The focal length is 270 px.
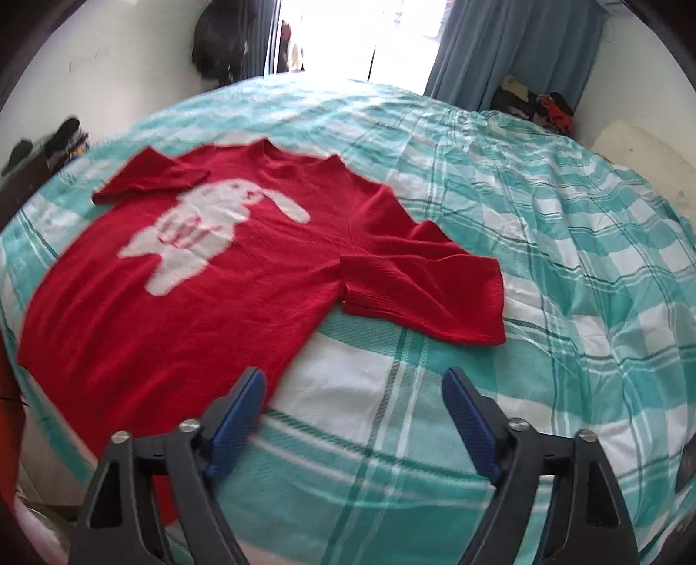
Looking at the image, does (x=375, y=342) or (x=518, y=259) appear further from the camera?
(x=518, y=259)

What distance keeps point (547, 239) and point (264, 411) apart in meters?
0.49

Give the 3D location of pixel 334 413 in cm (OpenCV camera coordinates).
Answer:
(-1.2, 7.9, 17.2)

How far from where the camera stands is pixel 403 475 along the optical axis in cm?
15.0

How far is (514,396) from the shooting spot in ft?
0.64

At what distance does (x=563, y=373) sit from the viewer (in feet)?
0.70

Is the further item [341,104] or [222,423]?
[341,104]

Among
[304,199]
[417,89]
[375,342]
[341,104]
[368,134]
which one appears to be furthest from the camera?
[417,89]

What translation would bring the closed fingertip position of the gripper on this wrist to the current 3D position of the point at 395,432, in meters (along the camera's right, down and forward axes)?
(0.029, 0.058, 0.040)

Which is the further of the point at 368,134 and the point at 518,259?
the point at 368,134

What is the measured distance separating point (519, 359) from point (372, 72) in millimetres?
2799

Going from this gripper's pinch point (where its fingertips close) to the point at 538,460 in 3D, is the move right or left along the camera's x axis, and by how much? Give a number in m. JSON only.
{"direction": "right", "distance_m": 0.052}

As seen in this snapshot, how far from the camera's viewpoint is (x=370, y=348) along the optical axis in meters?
0.21

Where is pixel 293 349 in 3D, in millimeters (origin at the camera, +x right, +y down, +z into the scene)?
(-43, 37, 191)

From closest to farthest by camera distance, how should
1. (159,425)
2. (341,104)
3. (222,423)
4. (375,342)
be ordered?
1. (222,423)
2. (159,425)
3. (375,342)
4. (341,104)

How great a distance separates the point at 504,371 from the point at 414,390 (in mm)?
95

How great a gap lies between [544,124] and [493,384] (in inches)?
87.65

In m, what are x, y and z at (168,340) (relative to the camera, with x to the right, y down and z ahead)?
(-0.140, 0.032, 0.169)

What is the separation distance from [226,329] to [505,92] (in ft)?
7.80

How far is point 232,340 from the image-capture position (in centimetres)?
18.3

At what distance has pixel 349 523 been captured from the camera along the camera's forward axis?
126mm

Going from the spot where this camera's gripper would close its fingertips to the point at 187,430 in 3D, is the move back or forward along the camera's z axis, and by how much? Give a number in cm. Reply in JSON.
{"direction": "back", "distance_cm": 6.0}

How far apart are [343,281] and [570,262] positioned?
0.40 m

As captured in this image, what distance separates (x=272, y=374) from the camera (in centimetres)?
17.5

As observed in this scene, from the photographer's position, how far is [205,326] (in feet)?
0.60

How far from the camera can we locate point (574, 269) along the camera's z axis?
33.3cm

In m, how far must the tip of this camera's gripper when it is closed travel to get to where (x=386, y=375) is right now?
0.07
